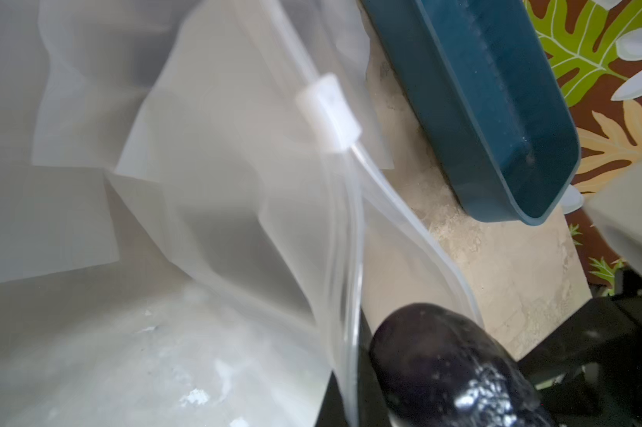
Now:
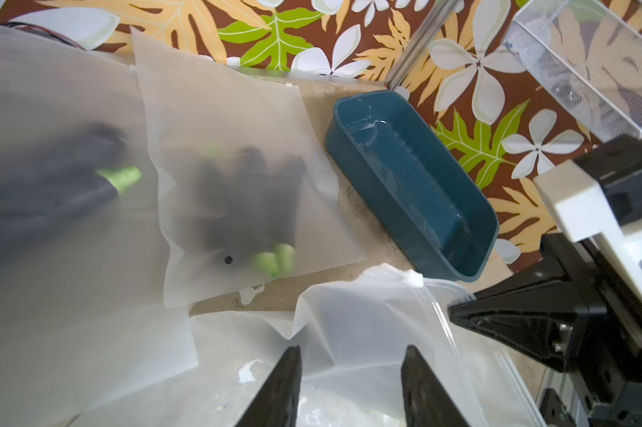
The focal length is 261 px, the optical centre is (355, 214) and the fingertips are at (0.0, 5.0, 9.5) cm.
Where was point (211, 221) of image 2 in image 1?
[143, 39]
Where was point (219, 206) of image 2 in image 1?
[159, 15]
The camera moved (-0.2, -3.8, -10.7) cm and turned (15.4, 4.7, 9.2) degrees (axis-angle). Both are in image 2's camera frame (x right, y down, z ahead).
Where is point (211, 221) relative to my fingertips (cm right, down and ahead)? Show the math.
Same point in image 1: (143, 39)
Lens distortion: small
Corrected for the turn = (143, 39) rotated by (-15.4, -4.7, -9.2) degrees = (114, 152)
Disparity in x = 114 - 211 = -97 px
Pixels from centre = 114 - 355 = -241 px
Depth = (focal length × move right - pixels from centre × move ahead) / disparity = (261 × (-0.2) - (-241) × (-10.7)) / (-97) = (-52.2 - 2578.7) / (-97) = -2630.9 / (-97) = 27.1 cm
Right of the camera = (x - centre x) × depth / focal length = (211 - 355) × 27.1 / 261 = -15.0 cm
Down from the camera = (y - centre y) × depth / focal length = (221 - 214) × 27.1 / 261 = 0.7 cm
From the fingertips = (right, down, depth) - fingertips = (-15.0, 0.7, 27.1) - (0.0, 5.0, 9.5) = (-15.0, -4.3, 17.6) cm
Between the fingers? no
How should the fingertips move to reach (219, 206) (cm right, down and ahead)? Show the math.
Same point in image 1: (159, 15)
Lens distortion: small
Corrected for the turn = (159, 15) rotated by (-15.4, -4.7, -9.2) degrees = (131, 131)
Disparity in x = 131 - 219 = -88 px
Pixels from centre = 131 - 355 = -224 px
Depth = (focal length × move right - pixels from centre × move ahead) / disparity = (261 × (-0.2) - (-224) × (-10.7)) / (-88) = (-52.2 - 2396.8) / (-88) = -2449 / (-88) = 27.8 cm
Right of the camera = (x - centre x) × depth / focal length = (219 - 355) × 27.8 / 261 = -14.5 cm
Down from the camera = (y - centre y) × depth / focal length = (206 - 214) × 27.8 / 261 = -0.9 cm
From the fingertips = (right, down, depth) - fingertips = (-14.5, -0.9, 27.8) - (0.0, 5.0, 9.5) = (-14.5, -5.9, 18.3) cm
Between the fingers? no
